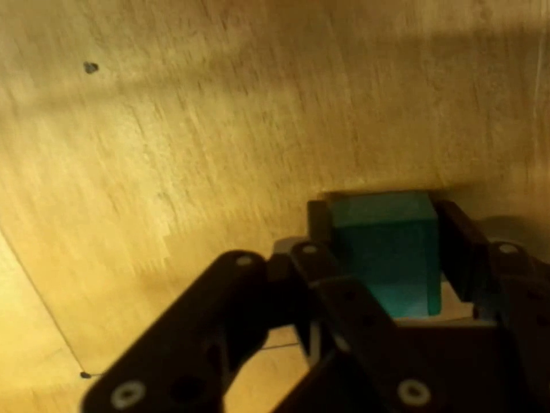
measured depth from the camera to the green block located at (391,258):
0.146 m
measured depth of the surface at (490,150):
0.153 m
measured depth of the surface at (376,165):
0.163 m
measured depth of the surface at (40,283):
0.216 m
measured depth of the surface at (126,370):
0.082 m
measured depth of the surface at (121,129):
0.178 m
